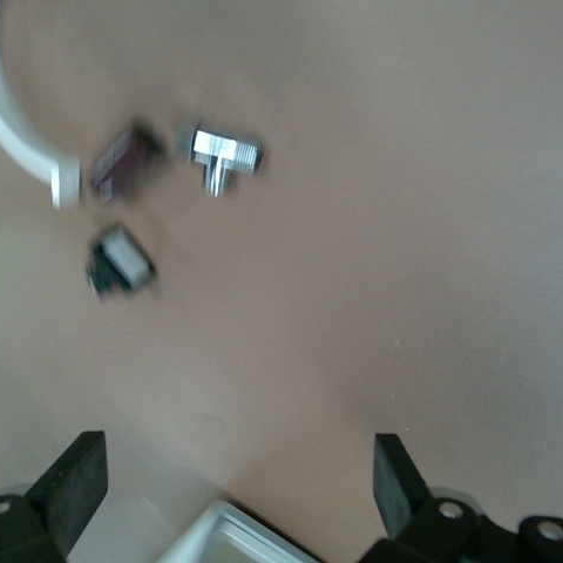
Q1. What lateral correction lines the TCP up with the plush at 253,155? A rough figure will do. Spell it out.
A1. No plush in view.

Q2. For alignment with the metal fitting at 221,156, how much vertical motion in the tool frame does the gripper need? A rough figure will do. Spell it out.
A2. Up by fourteen centimetres.

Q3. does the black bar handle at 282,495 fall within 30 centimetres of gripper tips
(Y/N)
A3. Not found.

